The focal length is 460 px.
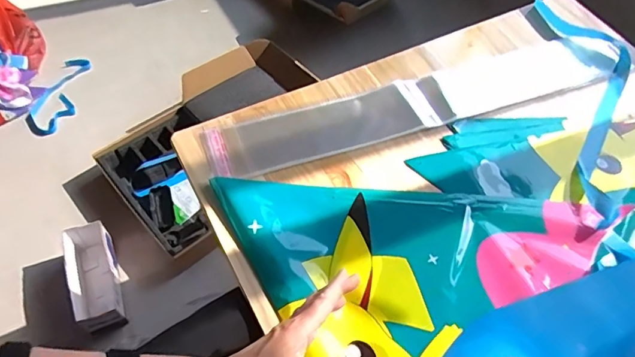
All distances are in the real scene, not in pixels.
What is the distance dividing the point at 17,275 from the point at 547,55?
4.119 ft

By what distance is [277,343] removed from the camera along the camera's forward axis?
0.346 m

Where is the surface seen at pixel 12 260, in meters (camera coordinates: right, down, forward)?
(-0.742, 0.200, 1.117)

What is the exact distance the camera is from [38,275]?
40.94 inches

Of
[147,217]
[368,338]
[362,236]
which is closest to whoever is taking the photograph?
[368,338]

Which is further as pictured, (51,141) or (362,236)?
(51,141)

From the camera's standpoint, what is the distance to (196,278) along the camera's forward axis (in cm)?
106.0

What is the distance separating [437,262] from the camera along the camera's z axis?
55.6 cm

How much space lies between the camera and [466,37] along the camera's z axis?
780 mm

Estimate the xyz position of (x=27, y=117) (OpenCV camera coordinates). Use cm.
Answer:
(-79.4, -16.7, 125.9)

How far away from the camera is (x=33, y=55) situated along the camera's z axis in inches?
52.34

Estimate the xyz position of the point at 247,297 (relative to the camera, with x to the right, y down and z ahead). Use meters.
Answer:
(-0.081, 0.138, 0.532)

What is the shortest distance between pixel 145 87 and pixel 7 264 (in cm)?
58.0

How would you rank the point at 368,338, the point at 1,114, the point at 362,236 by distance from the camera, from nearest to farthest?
the point at 368,338 < the point at 362,236 < the point at 1,114

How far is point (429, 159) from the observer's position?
25.17 inches

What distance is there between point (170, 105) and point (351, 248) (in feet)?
2.870

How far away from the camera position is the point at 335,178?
61.4cm

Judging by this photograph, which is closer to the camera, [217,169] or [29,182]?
[217,169]

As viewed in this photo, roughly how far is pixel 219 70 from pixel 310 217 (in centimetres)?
80.4

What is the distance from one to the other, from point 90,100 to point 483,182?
110.4 cm

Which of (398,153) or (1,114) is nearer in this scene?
(398,153)

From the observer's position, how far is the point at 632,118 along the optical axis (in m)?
0.704

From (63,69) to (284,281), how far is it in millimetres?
1161
